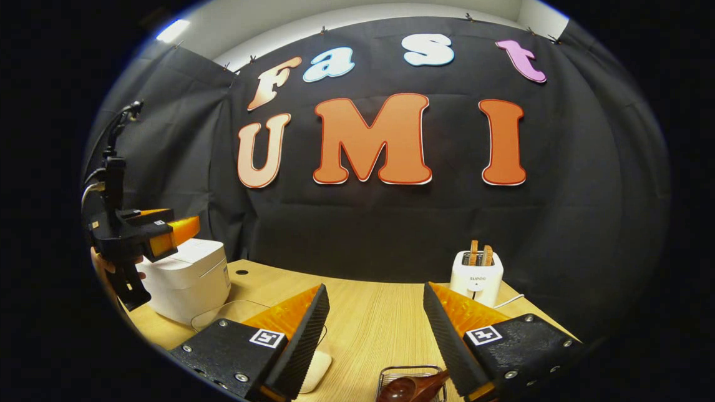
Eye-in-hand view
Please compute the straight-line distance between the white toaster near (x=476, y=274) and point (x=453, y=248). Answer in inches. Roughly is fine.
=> 8
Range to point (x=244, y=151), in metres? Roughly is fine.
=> 0.75
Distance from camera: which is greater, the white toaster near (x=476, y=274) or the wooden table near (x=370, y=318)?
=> wooden table
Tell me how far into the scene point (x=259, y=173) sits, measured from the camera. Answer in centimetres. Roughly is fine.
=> 71
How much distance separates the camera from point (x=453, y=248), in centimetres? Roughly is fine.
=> 54
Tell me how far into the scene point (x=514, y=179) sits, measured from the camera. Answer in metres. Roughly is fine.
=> 0.45
